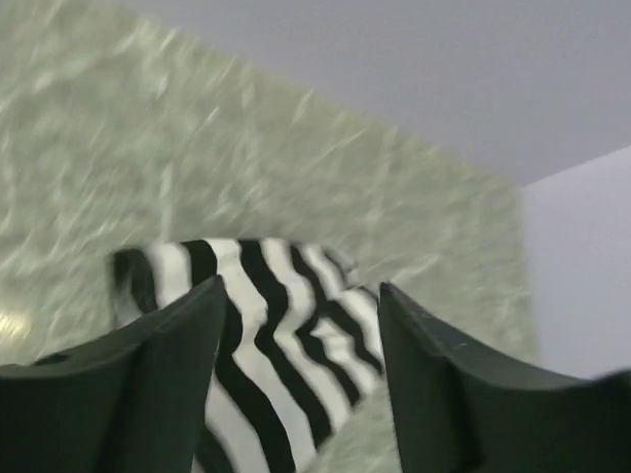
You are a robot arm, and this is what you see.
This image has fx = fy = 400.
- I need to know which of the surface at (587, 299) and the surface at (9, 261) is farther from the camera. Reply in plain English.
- Looks like the surface at (587, 299).
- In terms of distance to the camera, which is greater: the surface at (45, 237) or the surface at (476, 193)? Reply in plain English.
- The surface at (476, 193) is the farther one.
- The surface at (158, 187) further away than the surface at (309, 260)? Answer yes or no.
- No
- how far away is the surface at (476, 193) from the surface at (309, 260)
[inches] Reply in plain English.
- My estimate is 15.5 inches.
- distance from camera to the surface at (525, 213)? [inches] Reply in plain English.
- 30.9 inches from the camera.
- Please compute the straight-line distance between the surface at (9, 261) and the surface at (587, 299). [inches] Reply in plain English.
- The distance is about 30.5 inches.
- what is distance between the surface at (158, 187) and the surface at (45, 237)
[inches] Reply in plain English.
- They're about 4.2 inches apart.
